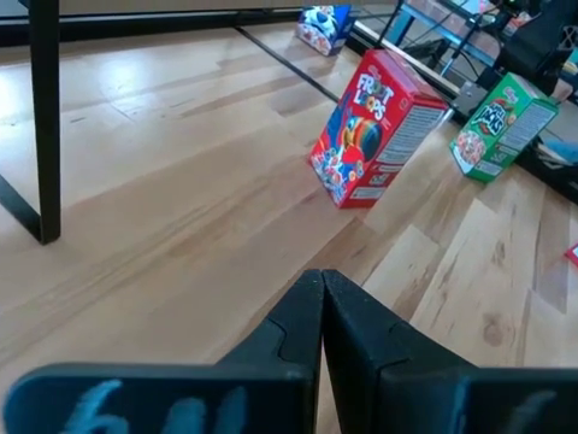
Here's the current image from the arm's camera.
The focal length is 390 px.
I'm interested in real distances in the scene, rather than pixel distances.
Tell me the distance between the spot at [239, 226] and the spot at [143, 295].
3.7 inches

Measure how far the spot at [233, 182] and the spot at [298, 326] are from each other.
10.7 inches

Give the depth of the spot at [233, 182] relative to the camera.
13.1 inches

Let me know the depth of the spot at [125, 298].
8.9 inches

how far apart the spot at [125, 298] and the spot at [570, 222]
23.4 inches

